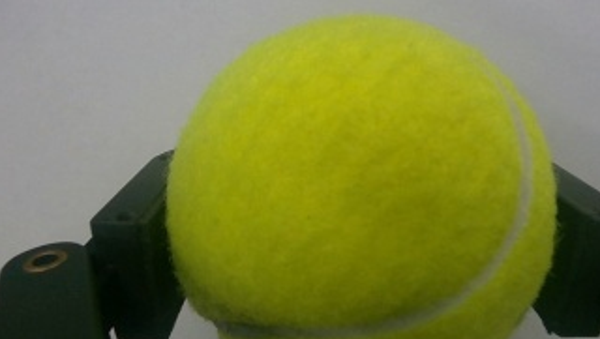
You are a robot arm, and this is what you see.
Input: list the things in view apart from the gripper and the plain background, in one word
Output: ball
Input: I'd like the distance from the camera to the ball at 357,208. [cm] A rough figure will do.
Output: The distance from the camera to the ball at 357,208 is 6 cm.
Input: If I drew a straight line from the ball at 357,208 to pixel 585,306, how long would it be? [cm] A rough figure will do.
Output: The Euclidean distance from the ball at 357,208 to pixel 585,306 measures 5 cm.
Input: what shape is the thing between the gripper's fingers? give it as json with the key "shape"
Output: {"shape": "sphere"}
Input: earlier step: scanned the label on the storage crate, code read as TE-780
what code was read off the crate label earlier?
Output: the code read off the crate label was TE-780.
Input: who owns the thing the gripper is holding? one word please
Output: unknown
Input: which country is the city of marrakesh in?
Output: it's in morocco
